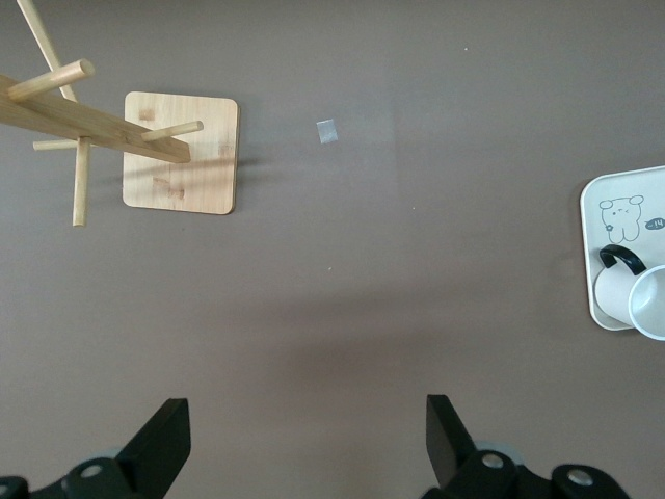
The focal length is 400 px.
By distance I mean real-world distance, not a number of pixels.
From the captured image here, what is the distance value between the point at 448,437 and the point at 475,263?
0.481 metres

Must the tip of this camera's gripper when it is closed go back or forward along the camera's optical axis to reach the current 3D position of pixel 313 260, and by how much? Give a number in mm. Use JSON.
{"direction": "forward", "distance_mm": 415}

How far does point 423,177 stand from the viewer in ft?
1.836

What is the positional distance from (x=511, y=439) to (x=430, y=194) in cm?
38.3

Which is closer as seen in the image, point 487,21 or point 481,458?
point 481,458

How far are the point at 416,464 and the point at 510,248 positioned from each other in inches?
13.82

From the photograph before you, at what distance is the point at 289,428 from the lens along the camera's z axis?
2.000ft

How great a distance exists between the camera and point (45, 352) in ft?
2.014

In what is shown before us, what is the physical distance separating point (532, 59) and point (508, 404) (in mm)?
487

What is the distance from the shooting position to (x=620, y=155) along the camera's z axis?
1.788ft

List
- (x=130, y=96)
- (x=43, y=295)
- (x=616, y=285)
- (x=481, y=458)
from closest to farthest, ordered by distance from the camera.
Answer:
1. (x=481, y=458)
2. (x=616, y=285)
3. (x=130, y=96)
4. (x=43, y=295)

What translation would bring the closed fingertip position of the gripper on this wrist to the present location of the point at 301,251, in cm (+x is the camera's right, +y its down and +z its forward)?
(-3.8, -6.6, 41.4)

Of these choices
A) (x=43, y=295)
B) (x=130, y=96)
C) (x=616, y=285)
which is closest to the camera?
(x=616, y=285)

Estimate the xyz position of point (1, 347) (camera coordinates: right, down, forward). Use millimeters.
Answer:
(-516, 145, 616)

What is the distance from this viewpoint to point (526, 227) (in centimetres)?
56.1

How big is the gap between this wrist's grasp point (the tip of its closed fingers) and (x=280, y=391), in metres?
0.468

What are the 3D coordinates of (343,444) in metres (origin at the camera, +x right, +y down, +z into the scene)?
(0.011, 0.289, 0.609)

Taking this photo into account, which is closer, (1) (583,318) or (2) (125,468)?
(2) (125,468)

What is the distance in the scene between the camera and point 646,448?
58.9 cm

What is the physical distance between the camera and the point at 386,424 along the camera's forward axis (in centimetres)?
60.2

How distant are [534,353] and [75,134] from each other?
61.6 cm

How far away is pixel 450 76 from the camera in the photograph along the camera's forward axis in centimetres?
54.3

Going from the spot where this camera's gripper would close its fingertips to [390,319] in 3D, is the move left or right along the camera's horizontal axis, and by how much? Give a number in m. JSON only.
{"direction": "right", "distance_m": 0.089}

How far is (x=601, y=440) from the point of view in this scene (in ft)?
1.936

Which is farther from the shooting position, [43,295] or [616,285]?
[43,295]

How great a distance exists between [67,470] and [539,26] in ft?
3.132

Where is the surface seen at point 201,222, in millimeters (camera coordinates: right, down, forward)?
(-195, -45, 581)
